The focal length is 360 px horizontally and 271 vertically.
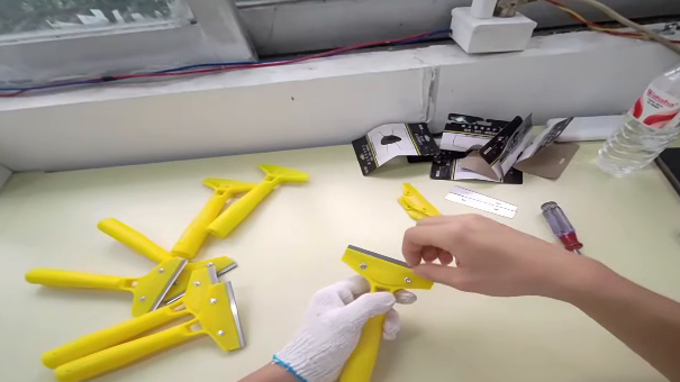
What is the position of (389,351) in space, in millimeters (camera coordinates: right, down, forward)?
(50, 215, 328)

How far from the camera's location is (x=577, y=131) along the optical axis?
1.852ft

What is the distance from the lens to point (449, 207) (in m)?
0.482

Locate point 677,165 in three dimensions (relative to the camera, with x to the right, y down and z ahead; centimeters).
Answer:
(47.6, -5.0, 47.6)

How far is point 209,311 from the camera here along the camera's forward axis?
0.391 meters

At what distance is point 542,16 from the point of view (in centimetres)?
57.5

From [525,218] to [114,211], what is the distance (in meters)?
0.611

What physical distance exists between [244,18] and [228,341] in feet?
1.869

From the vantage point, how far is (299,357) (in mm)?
287

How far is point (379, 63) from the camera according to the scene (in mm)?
557

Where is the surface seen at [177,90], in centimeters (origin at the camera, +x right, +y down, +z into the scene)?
(-22.4, -17.8, 58.2)

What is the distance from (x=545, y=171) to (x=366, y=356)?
0.425m

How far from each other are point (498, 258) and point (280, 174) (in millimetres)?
398

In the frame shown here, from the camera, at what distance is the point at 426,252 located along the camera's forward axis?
0.318 metres

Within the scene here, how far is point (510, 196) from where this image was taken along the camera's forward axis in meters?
0.484

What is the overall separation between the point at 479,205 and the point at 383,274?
0.730 feet

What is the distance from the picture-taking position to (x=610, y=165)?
50.1 cm
